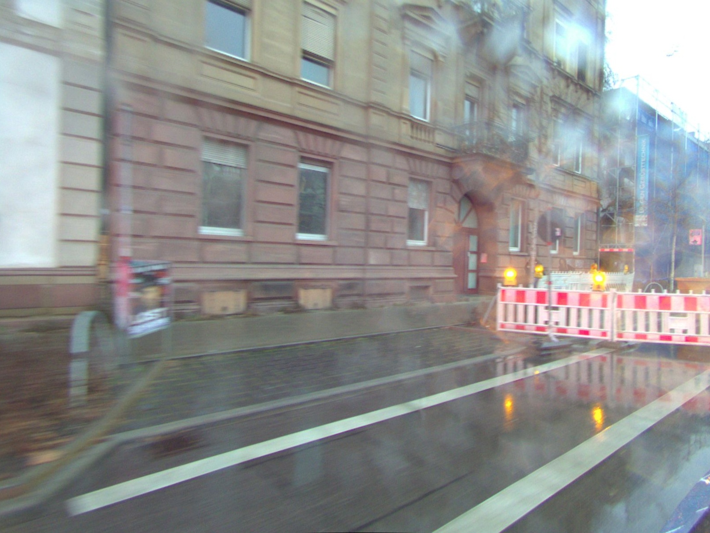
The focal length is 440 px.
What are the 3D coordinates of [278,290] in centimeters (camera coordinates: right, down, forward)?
(-173, 52, 994)

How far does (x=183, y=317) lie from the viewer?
338 inches

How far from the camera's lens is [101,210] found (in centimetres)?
784

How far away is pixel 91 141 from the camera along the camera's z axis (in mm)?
7636

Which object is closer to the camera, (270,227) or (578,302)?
(578,302)

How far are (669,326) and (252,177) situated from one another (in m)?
8.71

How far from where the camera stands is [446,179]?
13.5 m

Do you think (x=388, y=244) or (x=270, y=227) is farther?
(x=388, y=244)

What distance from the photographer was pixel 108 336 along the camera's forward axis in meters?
6.33

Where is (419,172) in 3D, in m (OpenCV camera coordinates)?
(1.87, -2.63, 12.75)

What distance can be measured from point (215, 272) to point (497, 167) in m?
9.44

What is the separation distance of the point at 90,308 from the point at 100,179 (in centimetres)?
218

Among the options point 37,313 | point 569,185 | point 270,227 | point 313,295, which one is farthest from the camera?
point 569,185

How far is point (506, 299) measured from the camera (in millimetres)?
9227

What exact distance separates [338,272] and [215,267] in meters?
3.16

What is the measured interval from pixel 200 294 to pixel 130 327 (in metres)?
3.34

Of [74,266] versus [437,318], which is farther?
[437,318]

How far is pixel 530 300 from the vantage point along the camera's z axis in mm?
9036

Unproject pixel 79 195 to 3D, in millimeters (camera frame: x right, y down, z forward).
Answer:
(-4685, -1162, 7561)

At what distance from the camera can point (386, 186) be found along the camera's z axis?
11.9 m

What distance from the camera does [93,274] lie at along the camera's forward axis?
25.5 feet

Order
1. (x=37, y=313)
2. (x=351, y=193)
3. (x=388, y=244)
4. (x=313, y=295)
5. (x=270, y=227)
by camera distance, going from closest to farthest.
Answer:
(x=37, y=313), (x=270, y=227), (x=313, y=295), (x=351, y=193), (x=388, y=244)

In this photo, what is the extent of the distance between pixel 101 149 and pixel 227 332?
3889 mm
